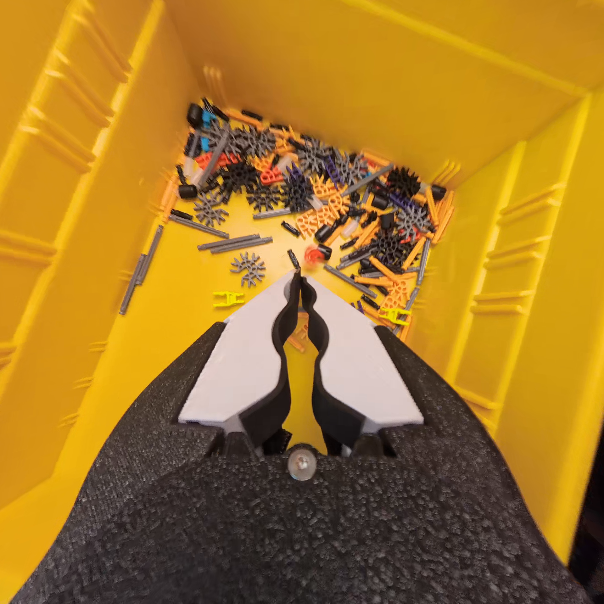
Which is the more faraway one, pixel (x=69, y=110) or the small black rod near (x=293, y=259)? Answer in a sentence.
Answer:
From the camera's viewpoint, the farther of pixel (x=69, y=110) and the small black rod near (x=293, y=259) is the small black rod near (x=293, y=259).
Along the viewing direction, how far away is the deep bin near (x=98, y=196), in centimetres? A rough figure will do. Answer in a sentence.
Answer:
In camera coordinates, the deep bin near (x=98, y=196) has a depth of 12 centimetres.
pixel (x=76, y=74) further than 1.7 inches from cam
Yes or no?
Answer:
Yes
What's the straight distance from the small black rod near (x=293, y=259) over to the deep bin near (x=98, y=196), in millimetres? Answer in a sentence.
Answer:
The direct distance between the small black rod near (x=293, y=259) and the deep bin near (x=98, y=196) works out to 106 millimetres.
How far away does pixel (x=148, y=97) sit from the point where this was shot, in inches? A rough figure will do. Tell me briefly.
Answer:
The distance between the lens and pixel (x=148, y=97) is 5 inches.
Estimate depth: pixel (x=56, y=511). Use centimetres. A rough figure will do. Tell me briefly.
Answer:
Pixel (x=56, y=511) is at a depth of 14 centimetres.
